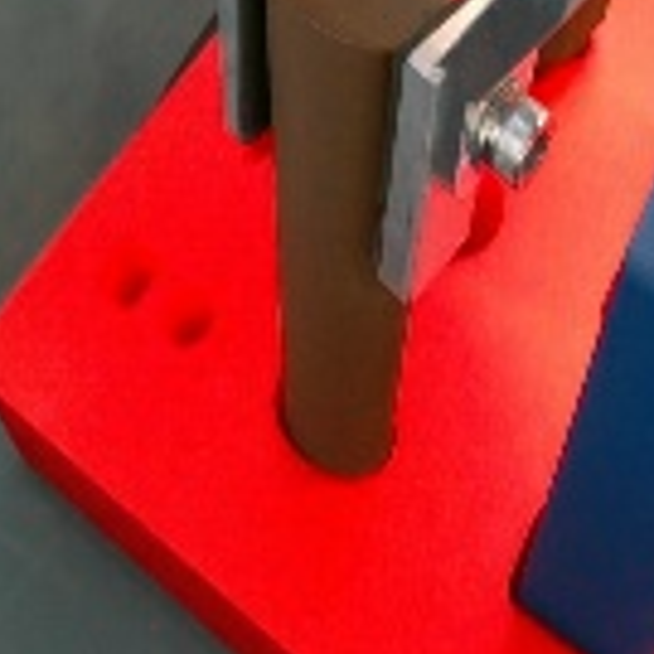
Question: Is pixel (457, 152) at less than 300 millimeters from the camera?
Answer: yes

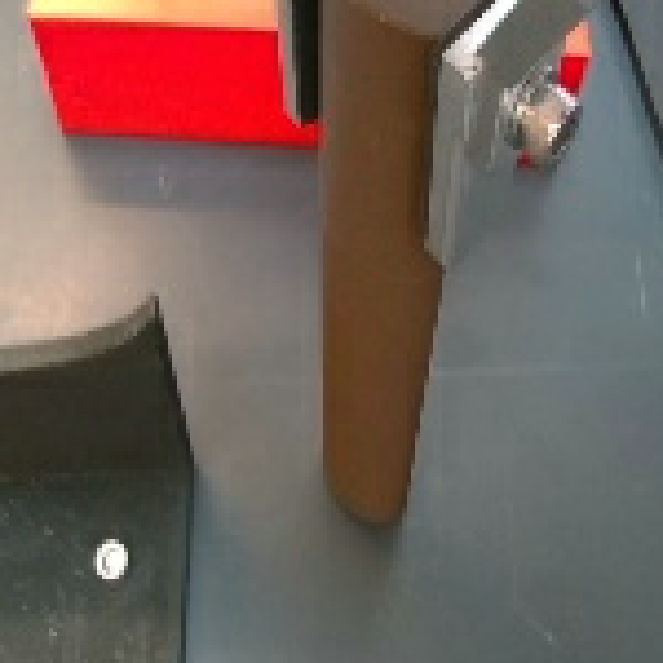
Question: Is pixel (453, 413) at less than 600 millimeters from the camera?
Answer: yes

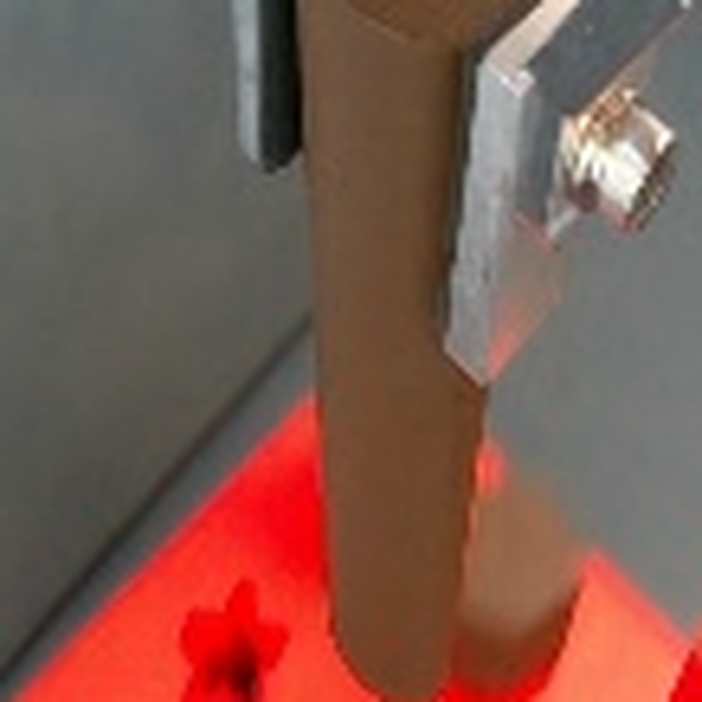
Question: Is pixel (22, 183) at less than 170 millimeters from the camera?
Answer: no

